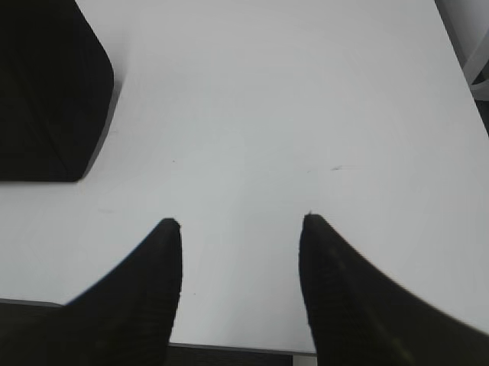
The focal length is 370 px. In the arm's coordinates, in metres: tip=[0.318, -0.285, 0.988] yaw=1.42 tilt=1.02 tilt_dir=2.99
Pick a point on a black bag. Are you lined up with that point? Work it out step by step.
Black bag: pixel (56, 72)
Spot straight below the gripper: (239, 355)
Error right in the picture ≈ -0.156 m
Error up in the picture ≈ 0.207 m
Picture right, in the arm's axes = (cos(yaw), sin(yaw)) = (cos(1.42), sin(1.42)) = (0.150, 0.989)
Picture up, in the arm's axes = (-sin(yaw), cos(yaw)) = (-0.989, 0.150)
Move = error right × picture right + error up × picture up = -0.156 × (0.150, 0.989) + 0.207 × (-0.989, 0.150) = (-0.228, -0.123) m
Goal = tip + move = (0.318, -0.285) + (-0.228, -0.123) = (0.090, -0.408) m
Distance to move = √((-0.228)² + (-0.123)²) = 0.259 m
Lined up (within 0.02 m)? 0.259 ≥ 0.02, so no
